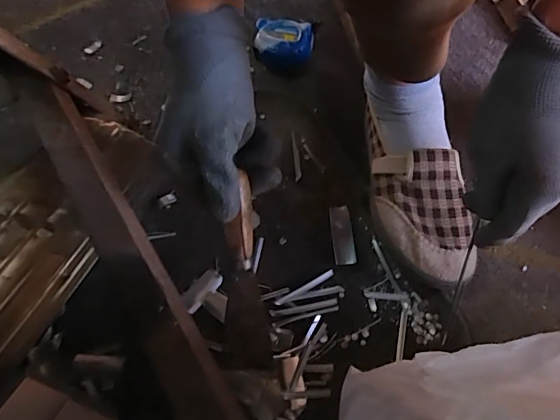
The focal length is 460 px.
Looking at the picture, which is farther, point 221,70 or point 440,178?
point 440,178

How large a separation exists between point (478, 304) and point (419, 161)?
15.9 centimetres

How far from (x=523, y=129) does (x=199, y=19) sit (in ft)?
0.739

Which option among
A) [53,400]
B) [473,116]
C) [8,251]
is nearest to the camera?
[53,400]

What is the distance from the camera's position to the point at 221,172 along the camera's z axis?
348mm

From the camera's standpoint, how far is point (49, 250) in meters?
0.469

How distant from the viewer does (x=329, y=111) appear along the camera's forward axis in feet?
1.875

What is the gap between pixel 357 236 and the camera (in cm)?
48.3

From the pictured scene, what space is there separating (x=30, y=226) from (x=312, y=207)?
0.847 ft

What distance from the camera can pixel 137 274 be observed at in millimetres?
396

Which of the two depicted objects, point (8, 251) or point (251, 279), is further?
point (8, 251)

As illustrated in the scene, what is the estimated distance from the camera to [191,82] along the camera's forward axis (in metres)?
0.337

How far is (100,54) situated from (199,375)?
47.5cm

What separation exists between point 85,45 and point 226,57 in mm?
391

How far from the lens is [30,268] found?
45.9 centimetres

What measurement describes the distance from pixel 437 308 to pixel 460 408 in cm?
16.4

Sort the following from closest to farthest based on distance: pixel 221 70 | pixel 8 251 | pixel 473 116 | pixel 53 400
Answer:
pixel 221 70 < pixel 53 400 < pixel 8 251 < pixel 473 116

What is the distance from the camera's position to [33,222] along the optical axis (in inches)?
18.57

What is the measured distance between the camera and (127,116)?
1.980 ft

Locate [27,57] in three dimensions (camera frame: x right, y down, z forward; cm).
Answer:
(-20.8, -13.1, 44.8)

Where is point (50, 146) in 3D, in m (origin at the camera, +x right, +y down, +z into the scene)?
(-0.185, -0.054, 0.436)

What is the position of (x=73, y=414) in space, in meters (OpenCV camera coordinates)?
(-0.151, 0.156, 0.394)

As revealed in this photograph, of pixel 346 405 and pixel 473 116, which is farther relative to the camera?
pixel 473 116
